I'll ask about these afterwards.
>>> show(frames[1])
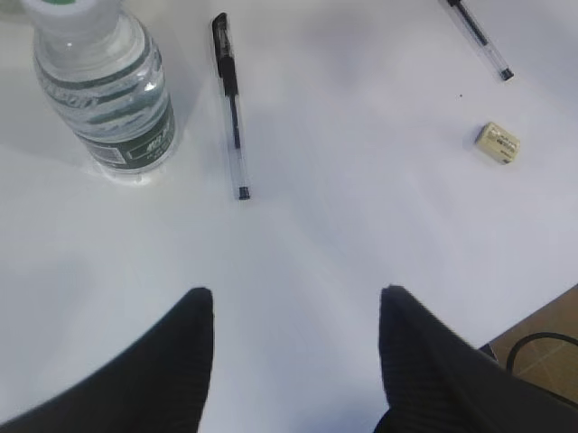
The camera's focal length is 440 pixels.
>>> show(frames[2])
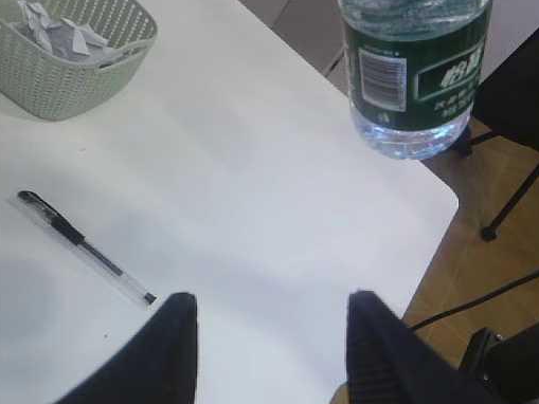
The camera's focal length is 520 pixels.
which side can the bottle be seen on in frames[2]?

Right

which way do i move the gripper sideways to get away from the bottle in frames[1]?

Right

